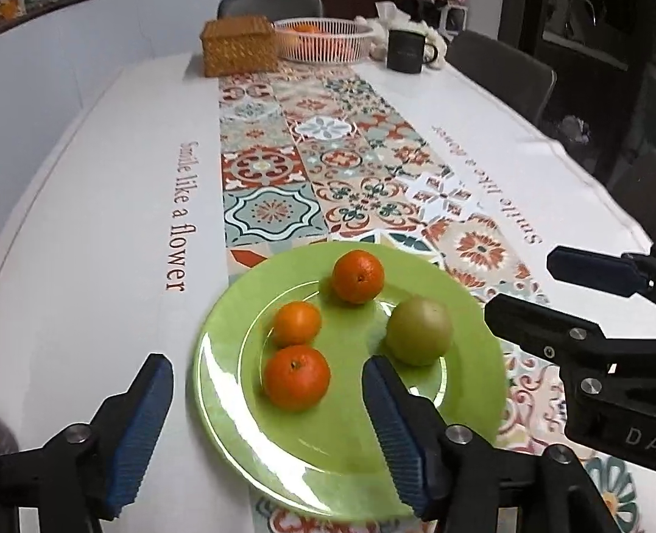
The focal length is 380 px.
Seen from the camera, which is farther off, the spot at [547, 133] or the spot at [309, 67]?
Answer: spot at [547, 133]
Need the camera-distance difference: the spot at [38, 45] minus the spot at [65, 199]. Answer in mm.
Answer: 588
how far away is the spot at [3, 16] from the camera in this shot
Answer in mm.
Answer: 810
